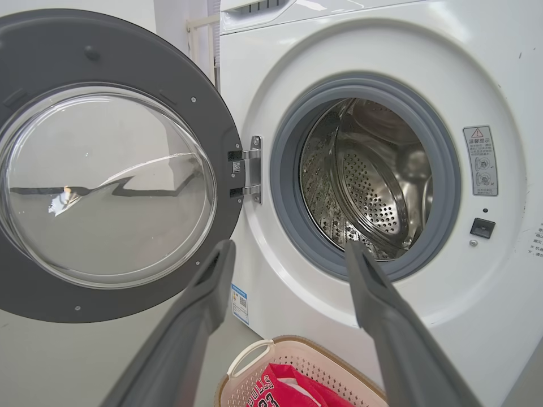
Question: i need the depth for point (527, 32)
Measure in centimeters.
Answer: 26.5

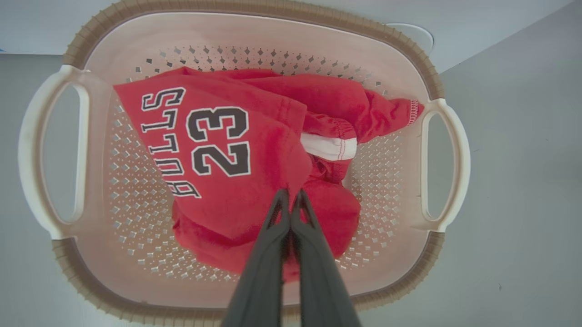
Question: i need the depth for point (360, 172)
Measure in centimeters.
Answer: 24.0

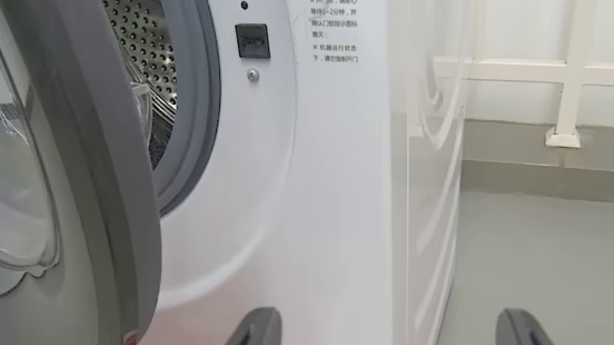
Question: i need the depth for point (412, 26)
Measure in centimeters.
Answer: 41.4

